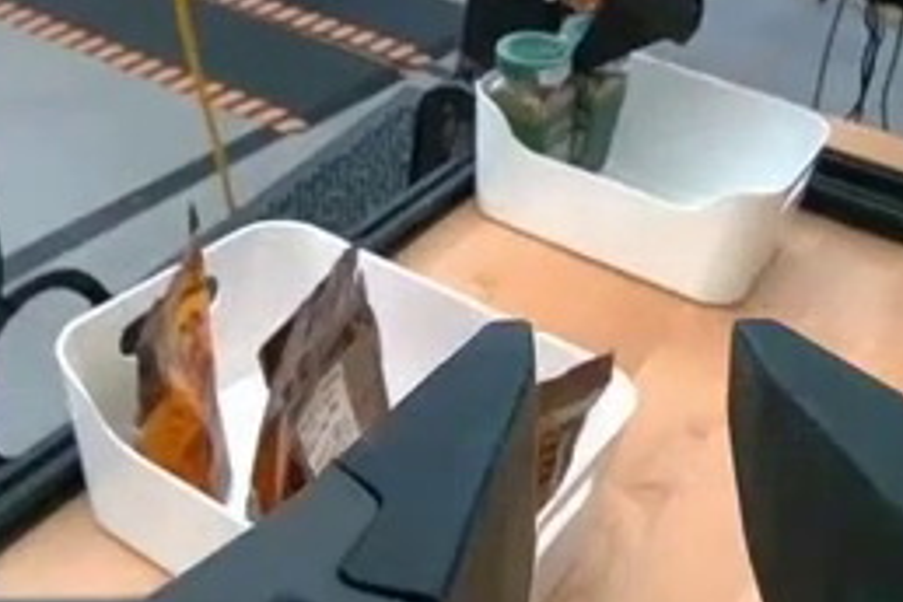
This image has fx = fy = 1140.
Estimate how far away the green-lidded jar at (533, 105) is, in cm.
69.4
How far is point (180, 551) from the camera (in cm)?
41.8
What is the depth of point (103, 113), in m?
2.609
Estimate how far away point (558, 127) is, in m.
0.683
